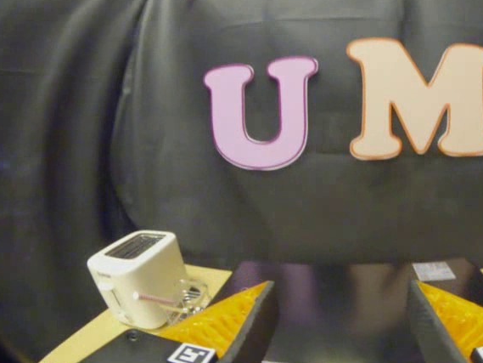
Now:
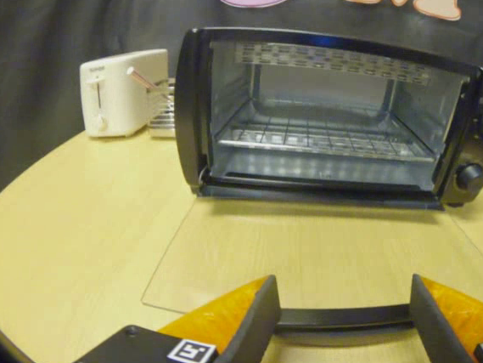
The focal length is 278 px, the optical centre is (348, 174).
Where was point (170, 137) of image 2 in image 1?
hidden
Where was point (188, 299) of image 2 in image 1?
out of view
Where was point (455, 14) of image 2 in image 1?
out of view
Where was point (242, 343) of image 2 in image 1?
on the gripper
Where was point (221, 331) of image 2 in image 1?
on the gripper
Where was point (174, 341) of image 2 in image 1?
on the gripper
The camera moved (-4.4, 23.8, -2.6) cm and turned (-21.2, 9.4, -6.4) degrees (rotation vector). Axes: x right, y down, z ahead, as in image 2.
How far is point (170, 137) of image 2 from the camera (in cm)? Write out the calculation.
Match in image 1: hidden, so can't triangulate
Depth by eye ~ 39.8 cm
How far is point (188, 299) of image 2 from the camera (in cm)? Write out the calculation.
Match in image 1: out of view, so can't triangulate
Depth by eye ~ 16.4 cm
